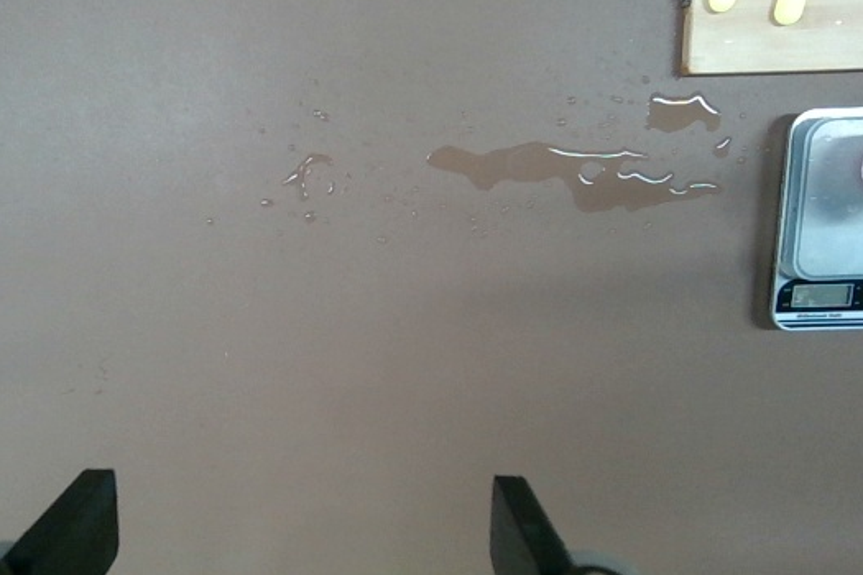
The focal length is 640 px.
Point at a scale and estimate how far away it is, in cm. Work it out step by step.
Pixel: (821, 245)
Opposite edges: (818, 110), (818, 329)
Apparent span = 329 − 110 = 219 px
Physical span ≈ 20.3 cm
Depth = focal length × physical span / apparent span = 640 × 20.3 / 219 = 59.3 cm
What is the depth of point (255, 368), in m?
0.64
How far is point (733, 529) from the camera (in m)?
0.66
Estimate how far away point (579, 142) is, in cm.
58.7
